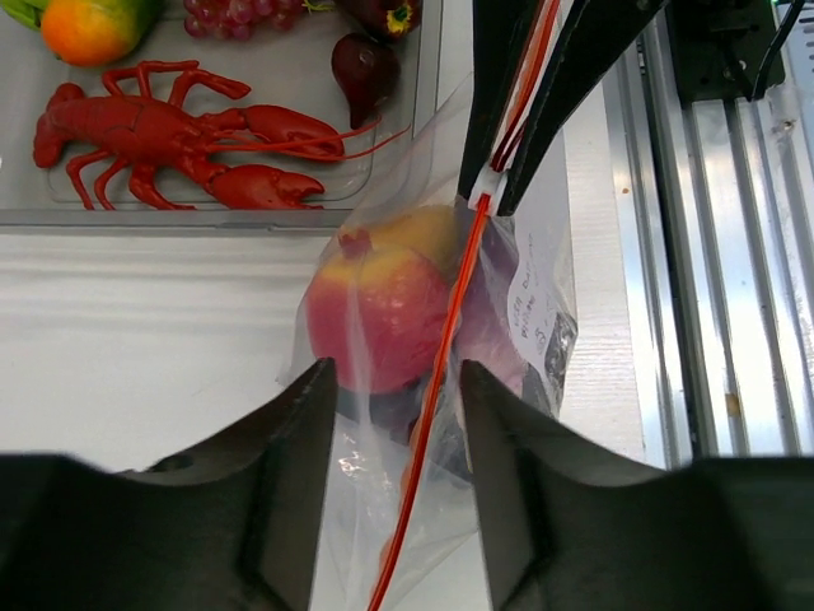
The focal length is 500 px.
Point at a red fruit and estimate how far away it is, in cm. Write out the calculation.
Location: (365, 66)
Opposite edges: (340, 85), (399, 66)
Span in the image = √((399 - 340)² + (85 - 66)²) = 62 px
Actual span ≈ 4.7 cm
Depth = focal length × actual span / span in the image = 500 × 4.7 / 62 = 37.9 cm
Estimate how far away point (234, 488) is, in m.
0.063
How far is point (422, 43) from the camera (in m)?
0.311
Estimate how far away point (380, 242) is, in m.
0.229
